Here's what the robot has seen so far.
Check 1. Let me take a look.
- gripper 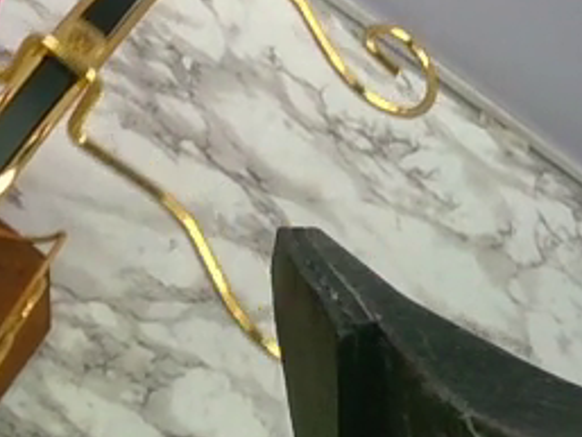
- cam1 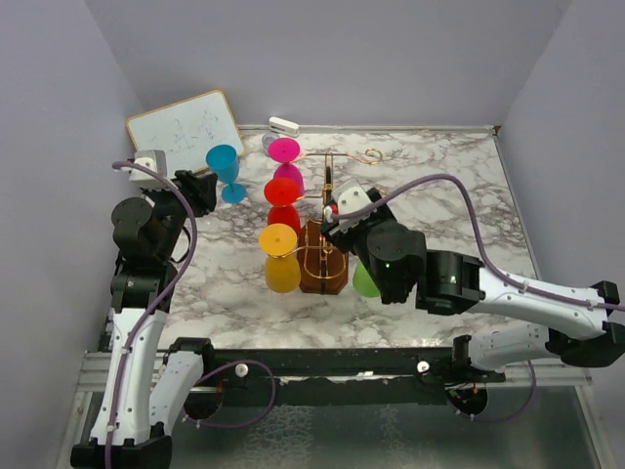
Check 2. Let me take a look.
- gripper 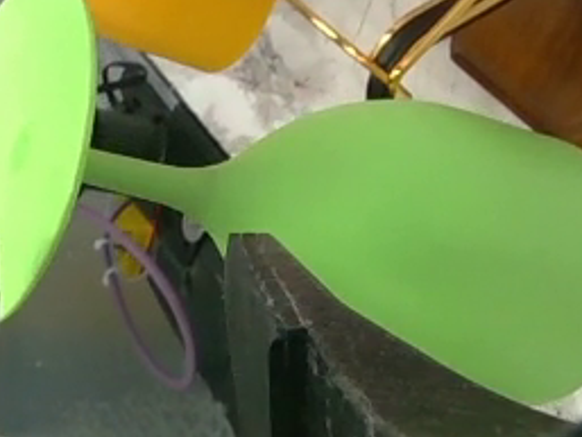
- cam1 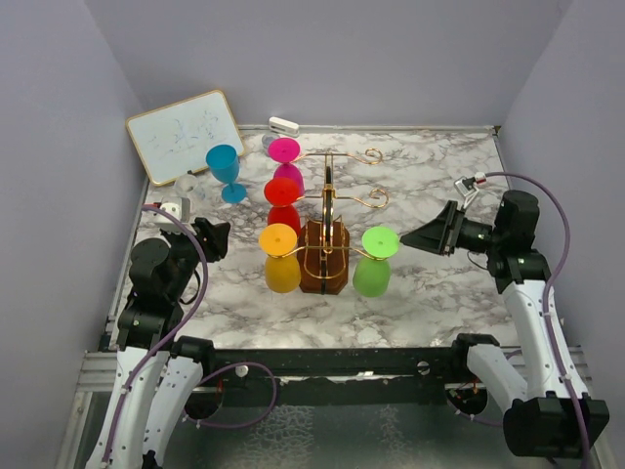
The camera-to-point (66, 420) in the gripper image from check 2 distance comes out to seventy-eight centimetres.
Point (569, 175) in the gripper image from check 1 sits eighty-five centimetres from the camera.
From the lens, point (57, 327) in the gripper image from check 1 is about fifty-two centimetres away.
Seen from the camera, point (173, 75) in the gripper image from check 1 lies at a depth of sixty-five centimetres.
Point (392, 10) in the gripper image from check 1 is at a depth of eighty-one centimetres.
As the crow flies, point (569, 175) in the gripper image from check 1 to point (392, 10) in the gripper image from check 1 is twenty-two centimetres.
